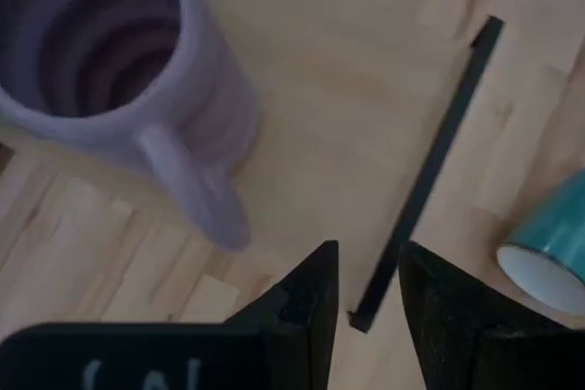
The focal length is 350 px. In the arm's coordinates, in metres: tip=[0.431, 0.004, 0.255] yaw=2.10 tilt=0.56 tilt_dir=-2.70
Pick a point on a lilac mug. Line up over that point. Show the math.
Lilac mug: at (87, 66)
Where the gripper would land: (349, 266)
Gap right in the image ≈ -0.133 m
Gap up in the image ≈ 0.097 m
Image right, in the arm's axes = (cos(yaw), sin(yaw)) = (cos(2.10), sin(2.10)) = (-0.505, 0.863)
Image up, in the arm's axes = (-sin(yaw), cos(yaw)) = (-0.863, -0.505)
Move = gap right * image right + gap up * image up = -0.133 * (-0.505, 0.863) + 0.097 * (-0.863, -0.505) = (-0.017, -0.164) m
Target = tip + move = (0.431, 0.004) + (-0.017, -0.164) = (0.414, -0.160) m
Distance to move = sqrt((-0.017)^2 + (-0.164)^2) = 0.165 m
Lined up before the move (within 0.02 m)? 0.165 >= 0.02, so no
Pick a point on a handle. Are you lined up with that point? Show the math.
Handle: at (177, 170)
Where the gripper would land: (349, 266)
Gap right in the image ≈ -0.071 m
Gap up in the image ≈ 0.035 m
Image right, in the arm's axes = (cos(yaw), sin(yaw)) = (cos(2.10), sin(2.10)) = (-0.505, 0.863)
Image up, in the arm's axes = (-sin(yaw), cos(yaw)) = (-0.863, -0.505)
Move = gap right * image right + gap up * image up = -0.071 * (-0.505, 0.863) + 0.035 * (-0.863, -0.505) = (0.006, -0.079) m
Target = tip + move = (0.431, 0.004) + (0.006, -0.079) = (0.437, -0.075) m
Distance to move = sqrt(0.006^2 + (-0.079)^2) = 0.079 m
Lined up (within 0.02 m)? 0.079 >= 0.02, so no
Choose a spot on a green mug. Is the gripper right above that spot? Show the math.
Green mug: at (565, 253)
Where the gripper would land: (349, 266)
Gap right in the image ≈ 0.182 m
Gap up in the image ≈ 0.010 m
Image right, in the arm's axes = (cos(yaw), sin(yaw)) = (cos(2.10), sin(2.10)) = (-0.505, 0.863)
Image up, in the arm's axes = (-sin(yaw), cos(yaw)) = (-0.863, -0.505)
Move = gap right * image right + gap up * image up = 0.182 * (-0.505, 0.863) + 0.010 * (-0.863, -0.505) = (-0.101, 0.152) m
Target = tip + move = (0.431, 0.004) + (-0.101, 0.152) = (0.330, 0.156) m
Distance to move = sqrt((-0.101)^2 + 0.152^2) = 0.182 m
Lined up (within 0.02 m)? 0.182 >= 0.02, so no
